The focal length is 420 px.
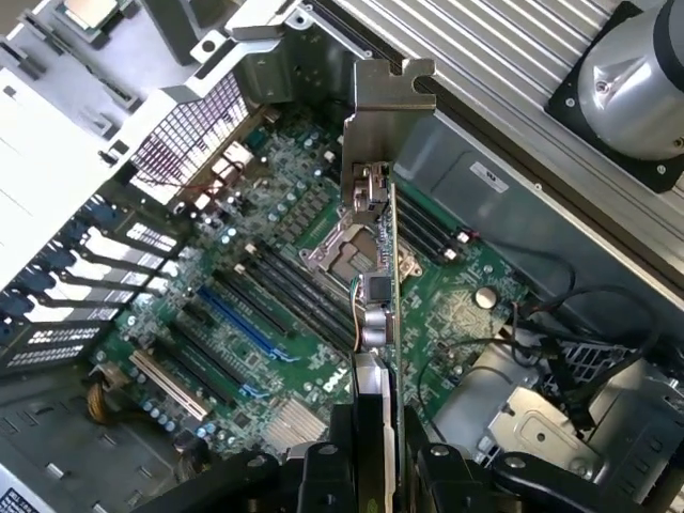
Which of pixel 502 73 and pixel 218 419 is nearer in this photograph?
pixel 218 419

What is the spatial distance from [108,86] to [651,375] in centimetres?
54.6

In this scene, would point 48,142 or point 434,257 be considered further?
point 48,142

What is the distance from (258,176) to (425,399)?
26.6 cm

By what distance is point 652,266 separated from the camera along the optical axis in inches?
10.13

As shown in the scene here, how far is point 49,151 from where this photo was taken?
43.4 centimetres

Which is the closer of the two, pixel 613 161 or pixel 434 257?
pixel 434 257

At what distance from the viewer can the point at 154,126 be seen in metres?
0.260

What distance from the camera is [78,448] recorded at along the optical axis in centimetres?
29.1

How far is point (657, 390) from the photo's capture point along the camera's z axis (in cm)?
29.1

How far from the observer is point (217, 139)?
36.5 cm

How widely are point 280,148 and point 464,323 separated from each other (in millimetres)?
247

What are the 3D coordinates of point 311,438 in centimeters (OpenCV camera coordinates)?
(-2.7, 15.9, 37.6)

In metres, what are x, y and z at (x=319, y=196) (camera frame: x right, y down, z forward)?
(-0.021, -0.063, 0.406)

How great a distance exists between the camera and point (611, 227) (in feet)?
0.851

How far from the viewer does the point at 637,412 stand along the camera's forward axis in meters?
0.311

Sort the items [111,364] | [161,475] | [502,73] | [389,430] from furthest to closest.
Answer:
[502,73], [111,364], [161,475], [389,430]

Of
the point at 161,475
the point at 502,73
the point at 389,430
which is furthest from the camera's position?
the point at 502,73

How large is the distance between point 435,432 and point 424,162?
0.789 ft

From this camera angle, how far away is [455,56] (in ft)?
1.507

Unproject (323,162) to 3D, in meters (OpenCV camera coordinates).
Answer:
(-0.017, -0.096, 0.412)

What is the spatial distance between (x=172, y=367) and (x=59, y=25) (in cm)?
37.5

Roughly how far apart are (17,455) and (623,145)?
1.880ft
